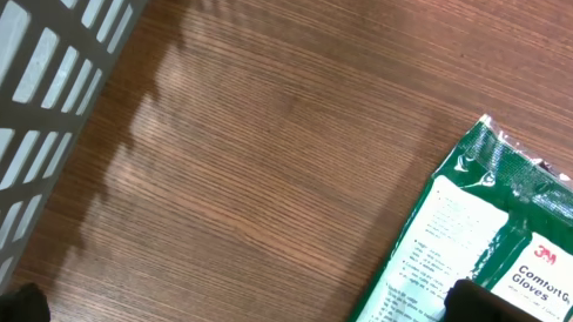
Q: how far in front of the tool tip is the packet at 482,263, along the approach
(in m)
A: 0.123m
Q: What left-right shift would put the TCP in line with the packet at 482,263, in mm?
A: right by 151mm
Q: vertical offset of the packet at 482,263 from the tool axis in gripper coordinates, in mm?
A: down by 91mm
